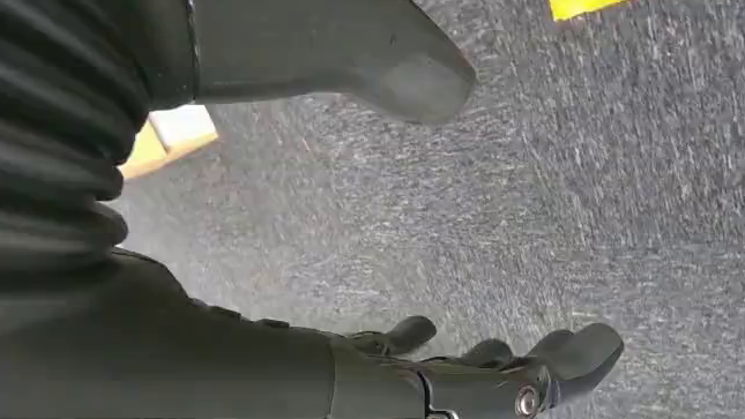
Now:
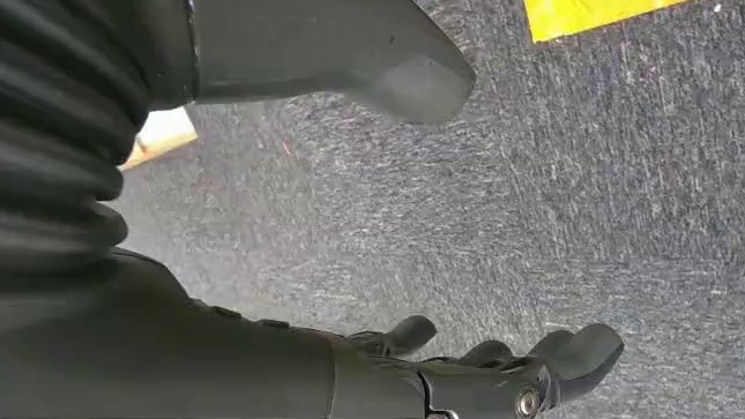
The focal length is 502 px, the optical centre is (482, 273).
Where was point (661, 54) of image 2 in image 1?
[690, 26]
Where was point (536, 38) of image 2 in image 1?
[557, 17]
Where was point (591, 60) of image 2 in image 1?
[616, 37]
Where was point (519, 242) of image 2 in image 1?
[542, 231]
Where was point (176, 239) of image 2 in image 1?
[201, 239]
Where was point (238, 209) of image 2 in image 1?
[260, 207]
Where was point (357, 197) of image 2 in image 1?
[377, 191]
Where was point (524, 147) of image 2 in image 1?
[547, 131]
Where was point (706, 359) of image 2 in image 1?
[741, 346]
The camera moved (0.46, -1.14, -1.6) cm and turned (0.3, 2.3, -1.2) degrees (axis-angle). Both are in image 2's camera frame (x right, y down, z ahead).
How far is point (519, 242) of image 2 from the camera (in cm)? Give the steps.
Match in image 1: (542, 231)
Lens distortion: small
With the camera's turn undone = (542, 231) rotated by (-0.3, -2.3, 1.2) degrees = (522, 235)
Parallax in y = 235 - 242 = -7 px, too small to triangulate
Depth: about 77.9 cm
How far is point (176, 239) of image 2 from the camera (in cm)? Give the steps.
Match in image 1: (201, 239)
Lens distortion: small
With the camera's turn undone = (201, 239) rotated by (-0.3, -2.3, 1.2) degrees = (175, 235)
Parallax in y = 235 - 239 = -4 px, too small to triangulate
Depth: about 159.9 cm
